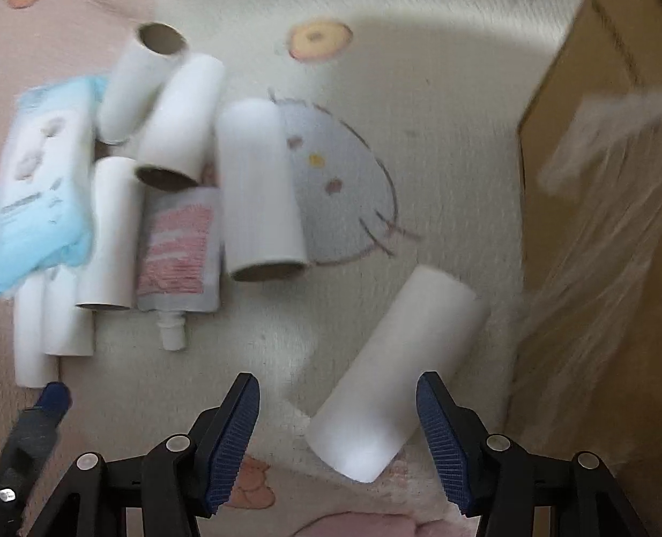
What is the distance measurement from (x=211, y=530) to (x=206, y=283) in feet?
0.51

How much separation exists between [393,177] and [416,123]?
47mm

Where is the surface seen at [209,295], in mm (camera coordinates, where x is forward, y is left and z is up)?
(176, 68, -15)

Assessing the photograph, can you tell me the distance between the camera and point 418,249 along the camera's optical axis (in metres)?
0.18

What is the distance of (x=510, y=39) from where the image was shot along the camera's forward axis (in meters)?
0.20

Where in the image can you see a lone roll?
(396, 375)

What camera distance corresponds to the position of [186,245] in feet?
0.60

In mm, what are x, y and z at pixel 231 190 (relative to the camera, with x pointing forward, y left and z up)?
(156, 49, 39)

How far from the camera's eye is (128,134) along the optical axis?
20.0cm

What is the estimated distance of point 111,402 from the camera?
17.3 centimetres

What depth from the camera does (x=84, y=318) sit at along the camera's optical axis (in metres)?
0.18

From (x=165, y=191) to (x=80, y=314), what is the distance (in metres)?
0.10

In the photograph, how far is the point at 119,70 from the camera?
0.517 ft

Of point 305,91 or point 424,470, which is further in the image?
point 305,91

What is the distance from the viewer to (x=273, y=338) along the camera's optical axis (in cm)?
17.4

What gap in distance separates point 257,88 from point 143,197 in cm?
11.8
